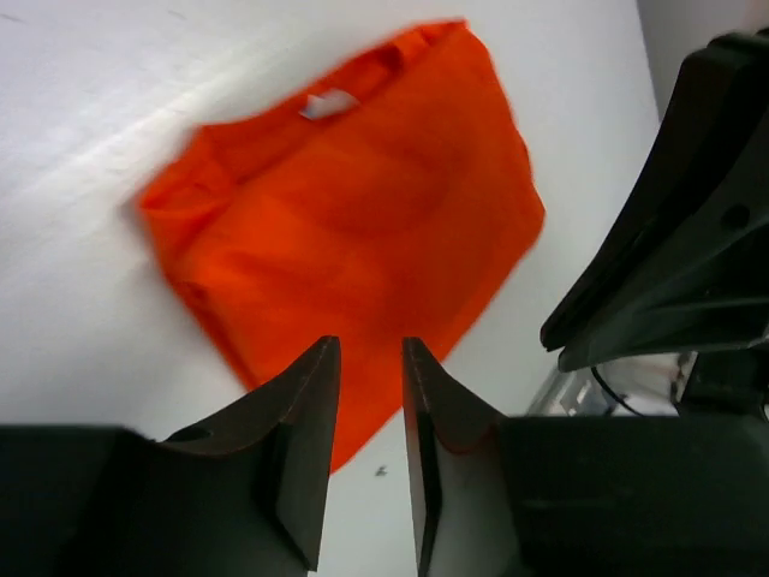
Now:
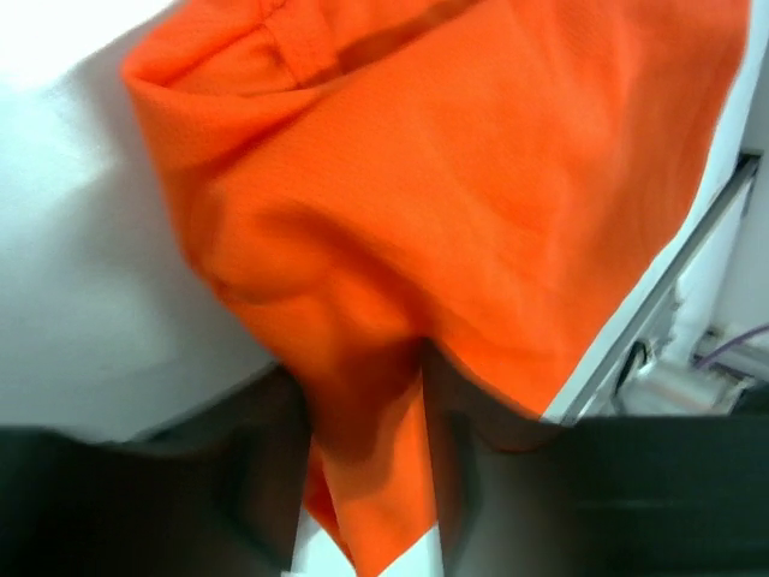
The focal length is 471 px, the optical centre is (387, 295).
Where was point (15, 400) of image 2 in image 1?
[154, 306]
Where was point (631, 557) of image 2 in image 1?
on the gripper
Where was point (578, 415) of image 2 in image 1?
[560, 389]
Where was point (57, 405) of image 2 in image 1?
[170, 311]
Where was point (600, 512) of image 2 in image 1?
on the gripper
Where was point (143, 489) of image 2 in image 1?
on the gripper
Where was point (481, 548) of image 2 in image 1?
on the gripper
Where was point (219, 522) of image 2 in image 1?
on the gripper
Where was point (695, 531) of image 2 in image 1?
on the gripper
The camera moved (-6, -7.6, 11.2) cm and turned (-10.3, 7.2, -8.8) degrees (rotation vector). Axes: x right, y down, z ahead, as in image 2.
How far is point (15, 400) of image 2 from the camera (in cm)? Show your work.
Match in image 1: (154, 306)
Lens distortion: small
Without the rotation = (154, 306) rotated by (10.3, -7.2, 8.8) degrees = (77, 174)
Parallax in y = 174 − 400 = -226 px
Pixels from centre = 174 − 295 = -121 px
Depth = (focal length × move down − pixels from centre × move ahead) ÷ parallax = (471 × (-7.6) − (-121) × 11.2) ÷ (-226) = (-3579.6 − (-1355.2)) ÷ (-226) = -2224.4 ÷ (-226) = 9.8 cm
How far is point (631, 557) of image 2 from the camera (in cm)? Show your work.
Match in image 1: it moves with the camera, so can't triangulate
Depth ≈ 2.9 cm
